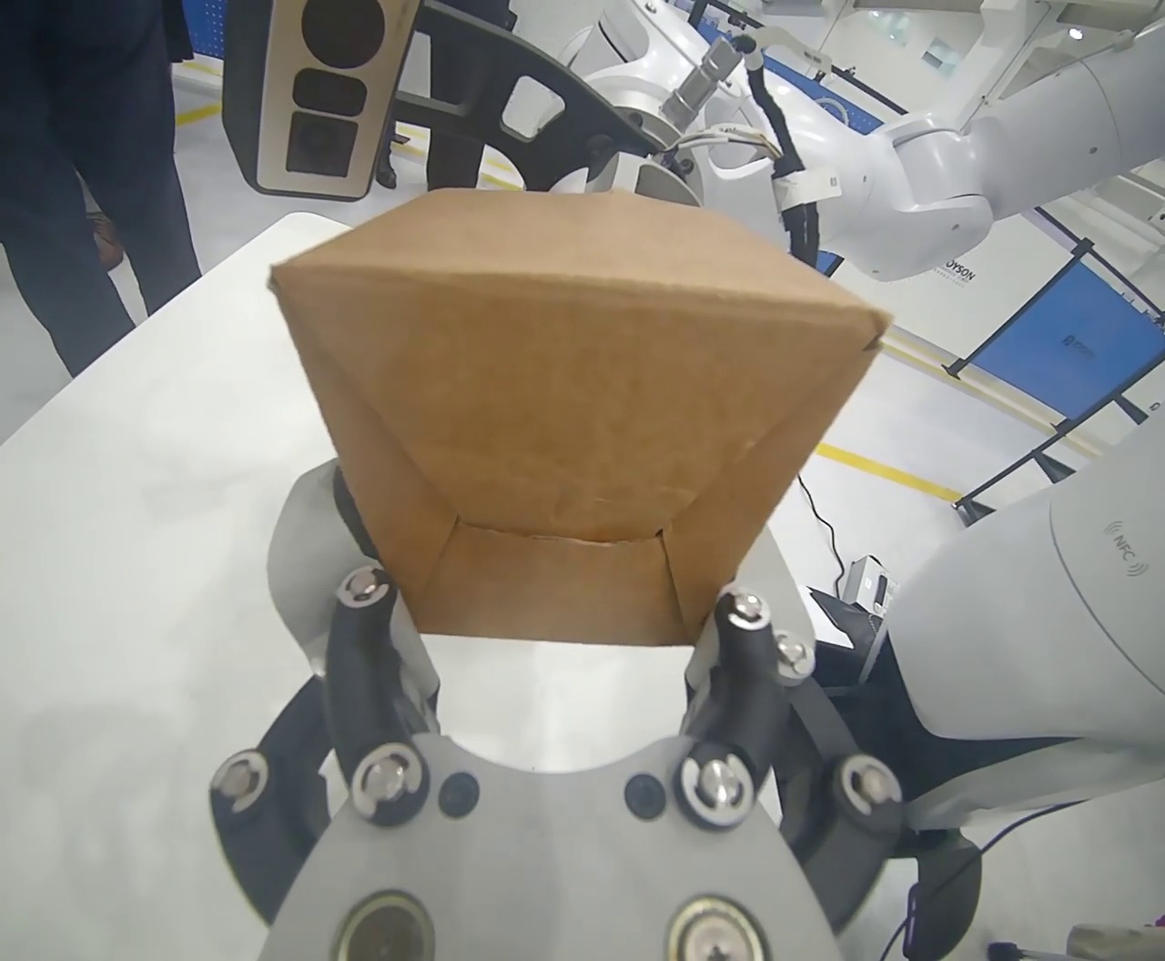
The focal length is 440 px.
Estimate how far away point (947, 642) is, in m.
0.366
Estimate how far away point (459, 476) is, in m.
0.075
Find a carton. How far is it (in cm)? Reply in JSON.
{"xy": [572, 401], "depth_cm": 6.3}
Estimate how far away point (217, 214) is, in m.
1.532
